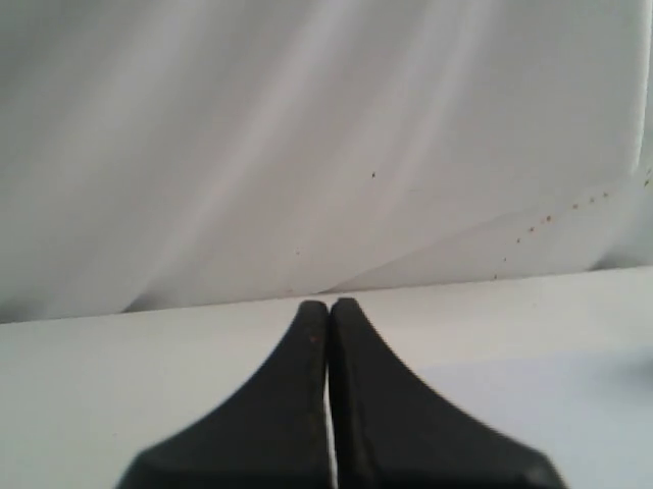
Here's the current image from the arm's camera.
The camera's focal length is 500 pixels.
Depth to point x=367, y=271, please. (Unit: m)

Its depth is about 0.783 m.

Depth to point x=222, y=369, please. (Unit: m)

Its depth is about 0.615 m.

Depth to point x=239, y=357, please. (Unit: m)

Its depth is about 0.636 m.

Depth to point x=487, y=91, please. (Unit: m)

Its depth is about 0.671 m.

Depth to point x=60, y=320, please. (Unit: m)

Its depth is about 0.761 m.

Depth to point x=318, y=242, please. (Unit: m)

Its depth is about 0.755 m.

